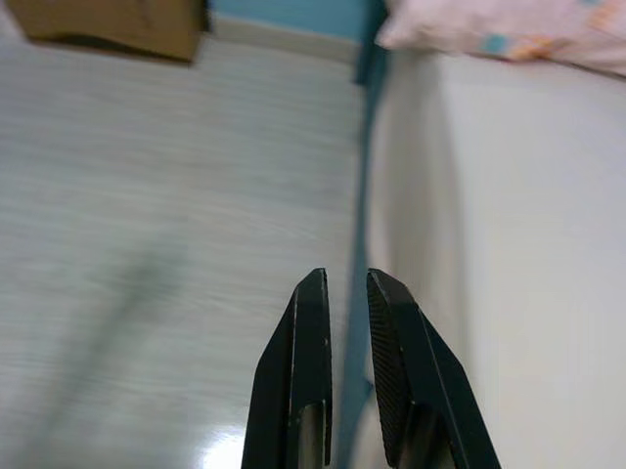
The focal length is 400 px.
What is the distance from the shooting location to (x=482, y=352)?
347 millimetres

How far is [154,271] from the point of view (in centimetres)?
83.6

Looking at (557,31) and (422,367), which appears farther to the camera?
(557,31)

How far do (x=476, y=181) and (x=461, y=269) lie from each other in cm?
11.2

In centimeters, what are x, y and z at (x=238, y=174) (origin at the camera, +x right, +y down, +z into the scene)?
(-17.9, -13.2, 94.1)

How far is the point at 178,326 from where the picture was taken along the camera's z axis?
80.8cm

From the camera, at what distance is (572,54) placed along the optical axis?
54.5 cm

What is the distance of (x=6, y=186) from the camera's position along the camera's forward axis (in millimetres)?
853

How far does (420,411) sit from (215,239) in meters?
0.84

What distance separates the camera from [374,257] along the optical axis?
660mm

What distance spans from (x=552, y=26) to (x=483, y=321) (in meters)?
0.41

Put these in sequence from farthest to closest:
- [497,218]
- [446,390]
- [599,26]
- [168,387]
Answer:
1. [168,387]
2. [599,26]
3. [497,218]
4. [446,390]

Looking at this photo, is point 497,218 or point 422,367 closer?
point 422,367

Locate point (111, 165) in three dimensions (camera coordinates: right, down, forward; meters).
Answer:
(-0.463, -0.148, 0.903)

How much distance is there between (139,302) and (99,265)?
0.12 meters

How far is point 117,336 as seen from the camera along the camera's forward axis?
79.3cm

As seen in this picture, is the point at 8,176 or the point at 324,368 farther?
the point at 8,176

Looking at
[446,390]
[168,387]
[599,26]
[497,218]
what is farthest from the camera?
[168,387]

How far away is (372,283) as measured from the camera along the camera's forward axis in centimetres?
10.3

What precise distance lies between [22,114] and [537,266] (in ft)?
3.56

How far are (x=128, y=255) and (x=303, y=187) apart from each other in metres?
0.42

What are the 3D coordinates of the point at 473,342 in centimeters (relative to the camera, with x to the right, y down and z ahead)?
(14.3, 10.0, 35.3)

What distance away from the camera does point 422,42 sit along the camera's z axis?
0.54m
